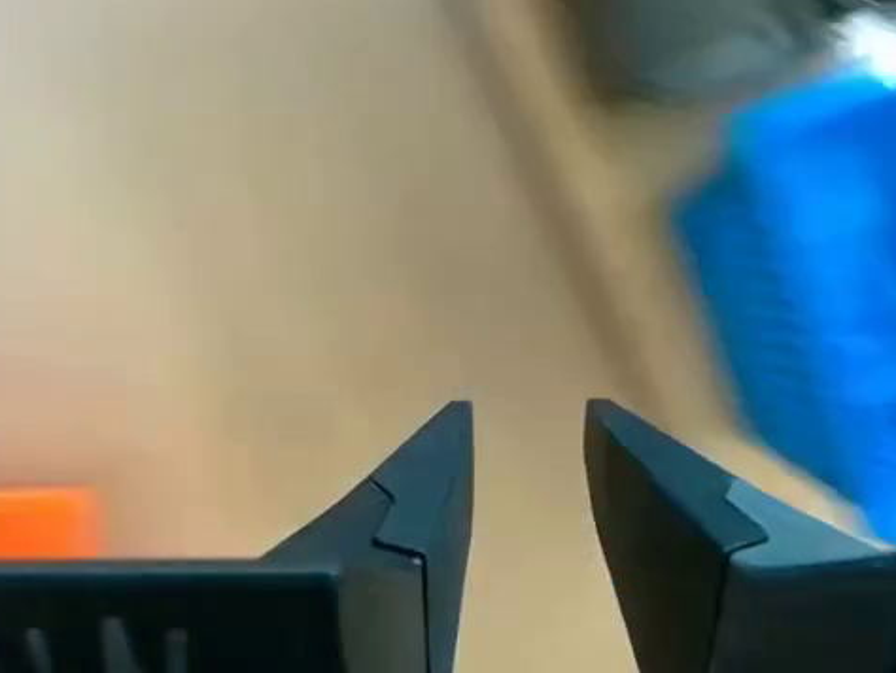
Q: In standard image coordinates, is the x value of the orange perforated plastic basket at pixel (25, 522) greater than half the image width?
A: no
Q: Suppose another picture is butted against this photo's right edge. Is the orange perforated plastic basket at pixel (25, 522) nearer that shared border than the opposite edge?
A: no
Q: Does the right side of the frame lie nearer to the blue basket at pixel (887, 229) than the left side does?
A: yes
